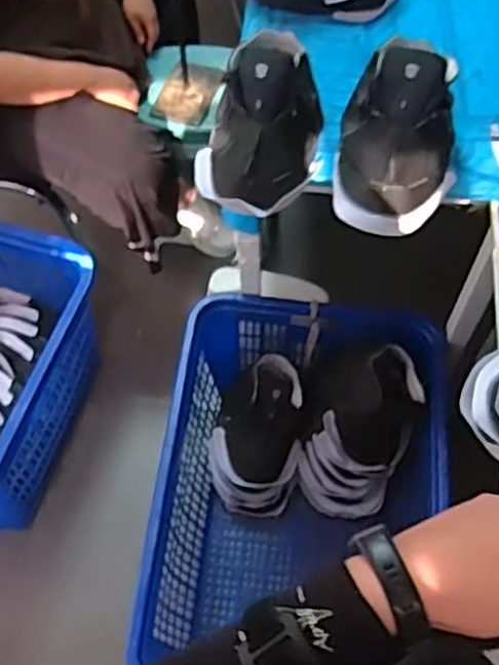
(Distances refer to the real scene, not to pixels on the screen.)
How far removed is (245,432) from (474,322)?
514mm

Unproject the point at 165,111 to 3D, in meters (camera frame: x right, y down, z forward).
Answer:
(-0.190, -0.501, 1.593)

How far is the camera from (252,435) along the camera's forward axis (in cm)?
148.1

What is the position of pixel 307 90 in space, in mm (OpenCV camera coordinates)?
(88, -367, 1069)

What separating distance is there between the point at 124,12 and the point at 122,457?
1.03 meters

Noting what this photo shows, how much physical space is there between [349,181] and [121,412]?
0.96 metres

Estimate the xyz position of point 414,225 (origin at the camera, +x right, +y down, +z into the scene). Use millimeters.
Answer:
(245, -159, 1044)

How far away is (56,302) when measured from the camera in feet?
5.12

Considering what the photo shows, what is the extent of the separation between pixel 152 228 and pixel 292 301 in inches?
12.85

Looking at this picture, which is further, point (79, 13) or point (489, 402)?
point (79, 13)

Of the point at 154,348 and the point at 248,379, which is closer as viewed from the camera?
the point at 248,379

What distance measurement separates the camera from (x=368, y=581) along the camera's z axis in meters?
0.36

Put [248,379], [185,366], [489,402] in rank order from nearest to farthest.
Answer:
[489,402] → [185,366] → [248,379]

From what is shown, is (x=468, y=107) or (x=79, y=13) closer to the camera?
(x=468, y=107)

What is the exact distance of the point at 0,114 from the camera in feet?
4.65

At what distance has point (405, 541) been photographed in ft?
1.27

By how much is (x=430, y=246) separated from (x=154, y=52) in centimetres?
80.3

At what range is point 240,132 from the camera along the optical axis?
1065 millimetres

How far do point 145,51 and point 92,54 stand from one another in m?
0.14

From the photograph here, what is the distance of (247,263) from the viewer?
131.5cm

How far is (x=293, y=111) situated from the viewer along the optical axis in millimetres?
1039

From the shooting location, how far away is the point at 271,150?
1.04m

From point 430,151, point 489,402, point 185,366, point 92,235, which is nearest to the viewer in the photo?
point 489,402
